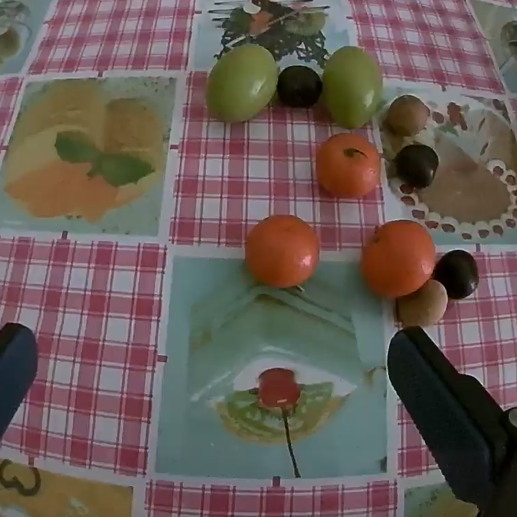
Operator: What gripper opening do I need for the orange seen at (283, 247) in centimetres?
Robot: About 3.6cm, judging by the image.
